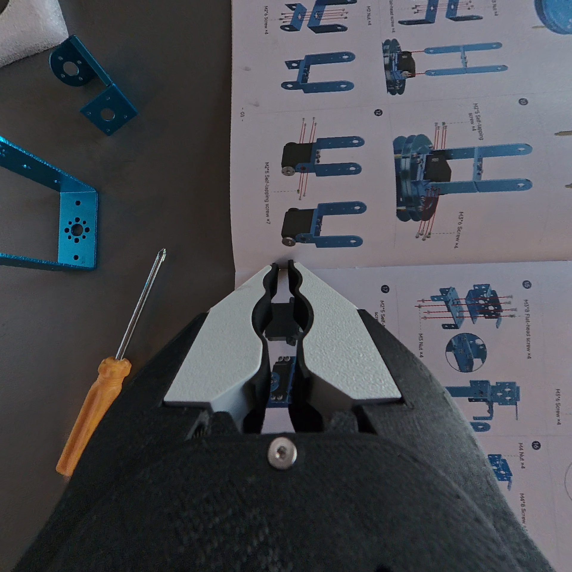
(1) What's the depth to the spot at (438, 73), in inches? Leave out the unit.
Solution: 6.0
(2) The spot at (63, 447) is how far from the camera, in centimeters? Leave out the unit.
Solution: 15.4
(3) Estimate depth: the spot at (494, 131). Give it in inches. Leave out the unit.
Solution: 5.6
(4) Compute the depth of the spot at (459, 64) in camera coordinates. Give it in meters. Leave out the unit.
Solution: 0.153
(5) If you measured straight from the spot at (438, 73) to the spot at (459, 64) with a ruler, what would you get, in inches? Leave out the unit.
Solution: 0.6
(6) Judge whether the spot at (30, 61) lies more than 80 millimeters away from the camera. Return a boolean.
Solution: true
